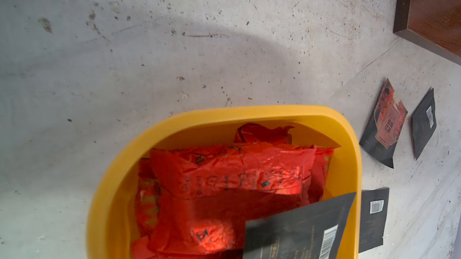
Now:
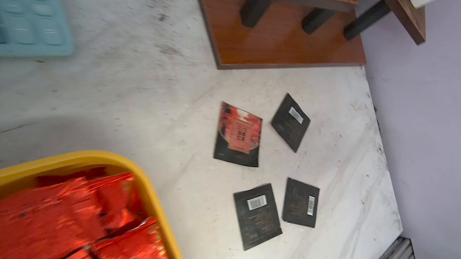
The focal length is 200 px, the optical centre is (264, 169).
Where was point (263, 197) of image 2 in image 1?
[382, 202]
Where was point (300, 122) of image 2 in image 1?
[431, 126]
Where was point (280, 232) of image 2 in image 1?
[381, 242]
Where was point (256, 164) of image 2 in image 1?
[390, 164]
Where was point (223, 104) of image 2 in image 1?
[385, 81]
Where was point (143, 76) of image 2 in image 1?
[334, 13]
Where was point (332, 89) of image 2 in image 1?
[460, 96]
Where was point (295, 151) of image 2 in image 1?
[416, 158]
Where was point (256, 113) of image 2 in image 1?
[404, 103]
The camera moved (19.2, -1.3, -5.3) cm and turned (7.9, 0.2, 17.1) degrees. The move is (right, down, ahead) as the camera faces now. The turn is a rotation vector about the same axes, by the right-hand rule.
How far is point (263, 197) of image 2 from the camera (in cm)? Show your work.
Same point in image 1: (382, 202)
Lens distortion: small
With the camera's turn undone = (382, 202) rotated by (-7.9, -0.2, -17.1) degrees = (392, 193)
Shift in x = 392 - 263 = 129 px
Pixels from centre = 392 - 264 = 128 px
Depth = (focal length * move right - pixels from centre * move ahead) / shift = (200 * 19.2 - 128 * (-5.3)) / 129 = (3840 - (-678.4)) / 129 = 4518.4 / 129 = 35.0 cm
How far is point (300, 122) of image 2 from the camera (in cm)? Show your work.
Same point in image 1: (431, 126)
Lens distortion: small
With the camera's turn undone = (431, 126) rotated by (-7.9, -0.2, -17.1) degrees = (409, 109)
Shift in x = 409 - 300 = 109 px
Pixels from centre = 409 - 264 = 145 px
Depth = (focal length * move right - pixels from centre * move ahead) / shift = (200 * 19.2 - 145 * (-5.3)) / 109 = (3840 - (-768.5)) / 109 = 4608.5 / 109 = 42.3 cm
